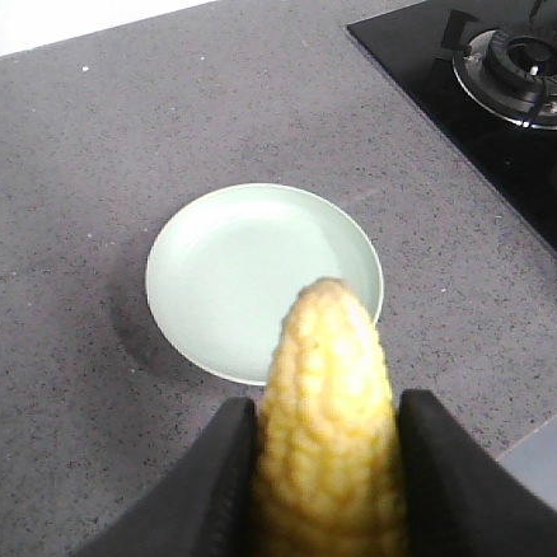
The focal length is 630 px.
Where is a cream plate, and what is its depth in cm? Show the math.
Location: (232, 260)
Edges: (161, 331), (353, 220)
Size in the image = √((353 - 161)² + (331 - 220)²) = 222 px
Physical size ≈ 19.3 cm
Depth = focal length · physical size / size in the image = 630 · 19.3 / 222 = 54.8 cm
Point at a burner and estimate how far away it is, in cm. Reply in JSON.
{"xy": [523, 73], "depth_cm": 69.6}
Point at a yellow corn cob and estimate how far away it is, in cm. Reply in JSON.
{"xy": [328, 509], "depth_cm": 10.3}
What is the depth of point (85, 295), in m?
0.51
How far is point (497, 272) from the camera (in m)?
0.59
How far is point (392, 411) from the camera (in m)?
0.12
